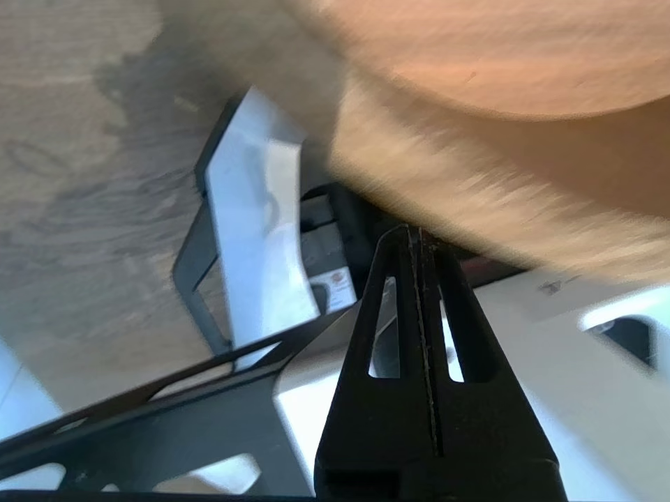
Has pixel (x=505, y=64) got more than 90 mm of space between it and the camera? (Y/N) Y
Depth comparison between pixel (x=122, y=466) and pixel (x=395, y=141): which is farther? Reply in plain English. Probably pixel (x=122, y=466).
Estimate how far from the lens pixel (x=44, y=201) is. Reply in plain English. That's 672 mm.
Which is nearer in depth, pixel (x=568, y=60) or pixel (x=155, y=69)? Reply in plain English. pixel (x=568, y=60)
Say the depth of pixel (x=294, y=301). Reply in plain English. Looks like 510 mm.
